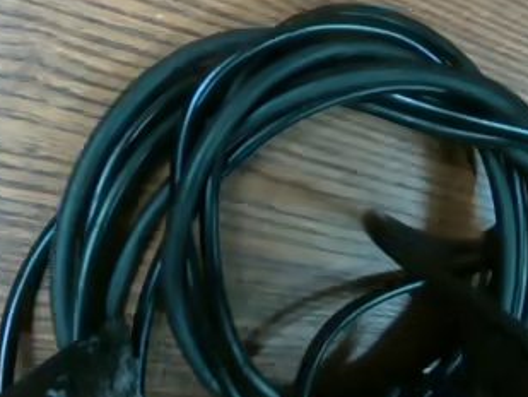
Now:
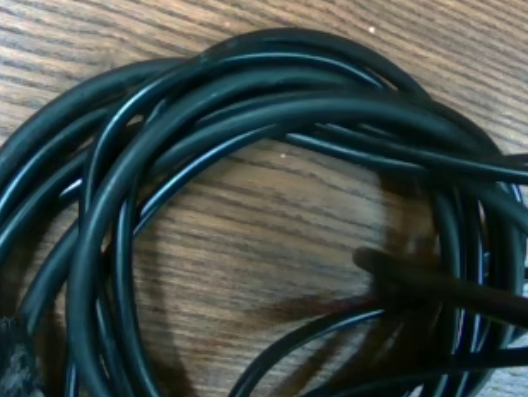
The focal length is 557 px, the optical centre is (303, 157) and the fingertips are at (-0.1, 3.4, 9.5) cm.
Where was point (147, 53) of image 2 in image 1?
[75, 47]
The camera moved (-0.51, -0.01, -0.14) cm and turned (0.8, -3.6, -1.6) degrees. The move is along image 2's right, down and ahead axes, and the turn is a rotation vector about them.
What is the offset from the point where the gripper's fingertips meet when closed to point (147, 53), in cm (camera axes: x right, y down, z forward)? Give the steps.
Match in image 1: (75, 47)
Lens distortion: small
With the camera's turn undone = (75, 47) rotated by (-0.8, 3.6, 1.6) degrees = (118, 52)
Parallax in x = 118 - 147 = -29 px
Pixels from centre = 118 - 303 = -185 px
Depth = (focal length * move right - pixels from centre * move ahead) / parallax = (557 * (-0.51) - (-185) * (-0.14)) / (-29) = (-284.07 - 25.9) / (-29) = -309.97 / (-29) = 10.7 cm
Right of the camera = (x - centre x) * depth / focal length = (147 - 303) * 10.7 / 557 = -3.0 cm
Down from the camera = (y - centre y) * depth / focal length = (53 - 157) * 10.7 / 557 = -2.0 cm
From the fingertips = (right, down, depth) - fingertips = (-3.0, -2.0, 10.7) - (-0.1, 3.4, 9.5) = (-2.9, -5.4, 1.2) cm
Between the fingers? no
